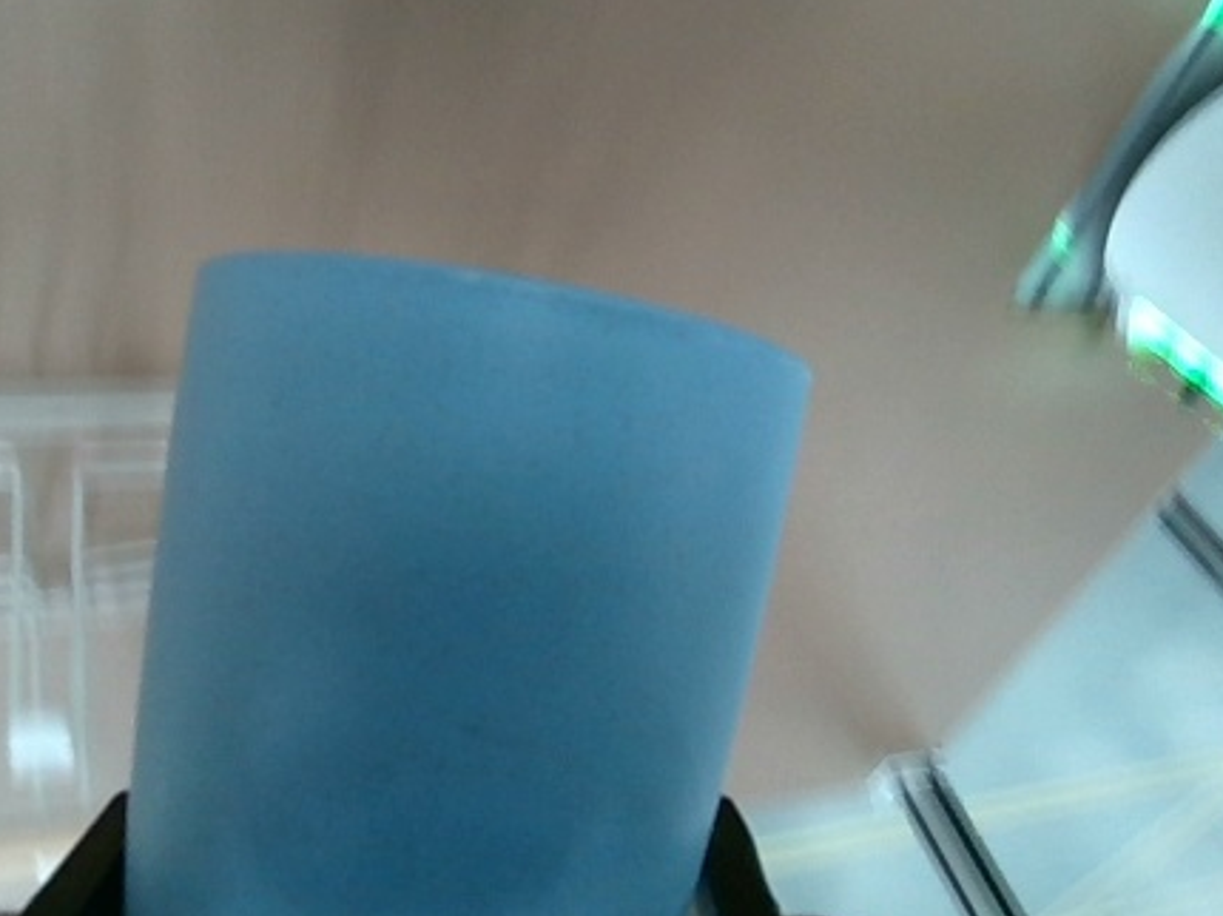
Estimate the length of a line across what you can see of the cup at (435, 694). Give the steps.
Actual span ≈ 6.5 cm
Endpoints: (145, 656), (731, 734)
Span in pixels = √((731 − 145)² + (734 − 656)²) = 591 px
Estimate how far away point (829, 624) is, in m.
0.777
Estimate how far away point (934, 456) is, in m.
0.668
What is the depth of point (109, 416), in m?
0.476
